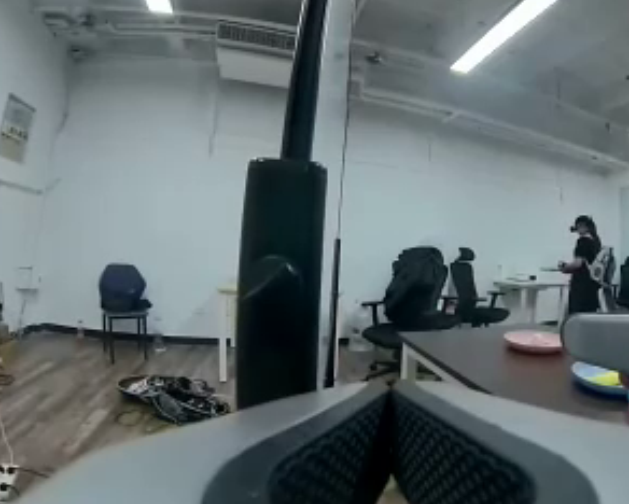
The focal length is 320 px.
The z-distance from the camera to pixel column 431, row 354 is 112 centimetres.
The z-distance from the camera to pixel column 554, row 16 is 237 centimetres.
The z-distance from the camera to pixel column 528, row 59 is 323 centimetres.
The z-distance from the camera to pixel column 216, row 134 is 350 centimetres.
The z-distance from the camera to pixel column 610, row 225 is 440 centimetres.
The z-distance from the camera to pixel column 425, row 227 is 384 centimetres.
